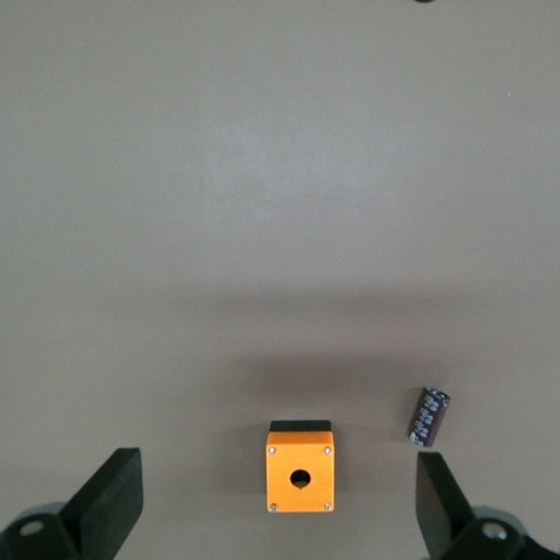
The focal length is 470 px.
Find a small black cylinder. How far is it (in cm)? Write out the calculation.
Location: (432, 416)
Endpoints: (417, 445), (438, 389)
Size in the image = √((438 − 417)² + (445 − 389)²) = 60 px
Physical size ≈ 7.0 cm
Distance from the camera = focal length × physical size ÷ size in the image = 470 × 7.0 ÷ 60 = 54.8 cm
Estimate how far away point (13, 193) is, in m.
0.508
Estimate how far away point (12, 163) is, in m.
0.503
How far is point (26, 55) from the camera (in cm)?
48.6
